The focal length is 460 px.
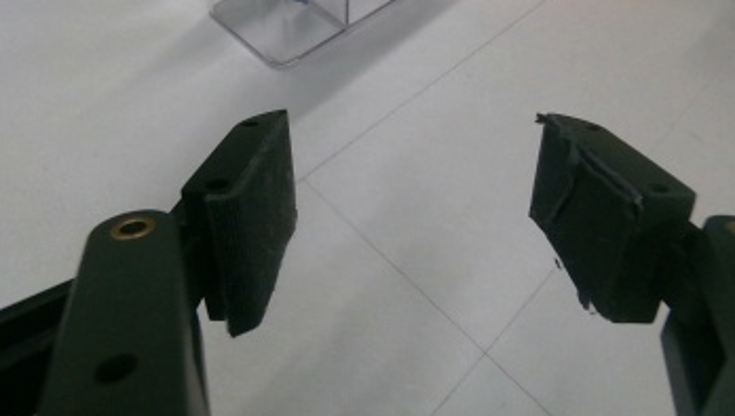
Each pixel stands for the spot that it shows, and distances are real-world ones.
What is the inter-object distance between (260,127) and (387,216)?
0.083 metres

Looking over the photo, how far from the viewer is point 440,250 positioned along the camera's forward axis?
169mm

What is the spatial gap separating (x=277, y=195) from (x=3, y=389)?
0.177 feet

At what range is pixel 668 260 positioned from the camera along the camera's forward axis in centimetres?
7.8

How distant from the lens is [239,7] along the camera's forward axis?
223 mm

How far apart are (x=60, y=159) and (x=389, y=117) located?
0.133 m

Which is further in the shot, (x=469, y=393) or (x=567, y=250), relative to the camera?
(x=469, y=393)

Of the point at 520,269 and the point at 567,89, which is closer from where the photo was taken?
the point at 520,269

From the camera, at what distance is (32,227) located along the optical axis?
168 millimetres

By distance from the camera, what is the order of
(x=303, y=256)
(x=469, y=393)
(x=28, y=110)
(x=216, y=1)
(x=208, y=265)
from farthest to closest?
(x=216, y=1) > (x=28, y=110) > (x=303, y=256) > (x=469, y=393) > (x=208, y=265)

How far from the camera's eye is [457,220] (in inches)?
6.90

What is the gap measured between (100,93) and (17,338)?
161 millimetres

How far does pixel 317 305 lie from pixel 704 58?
0.760 ft

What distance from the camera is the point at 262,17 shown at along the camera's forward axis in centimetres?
19.5

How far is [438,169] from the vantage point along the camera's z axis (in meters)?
0.186

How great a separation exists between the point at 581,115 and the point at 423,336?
0.127 metres

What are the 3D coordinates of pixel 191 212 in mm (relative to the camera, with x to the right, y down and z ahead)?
(-31, 1, 81)

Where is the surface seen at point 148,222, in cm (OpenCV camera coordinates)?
(-3.6, 0.2, 7.8)

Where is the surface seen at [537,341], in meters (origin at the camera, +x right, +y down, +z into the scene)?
(0.057, 0.045, 0.154)

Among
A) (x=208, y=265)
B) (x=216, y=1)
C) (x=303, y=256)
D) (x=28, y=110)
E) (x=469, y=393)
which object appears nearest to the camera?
(x=208, y=265)

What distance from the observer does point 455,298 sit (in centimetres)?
16.0

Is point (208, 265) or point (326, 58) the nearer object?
point (208, 265)

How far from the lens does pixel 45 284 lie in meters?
0.158
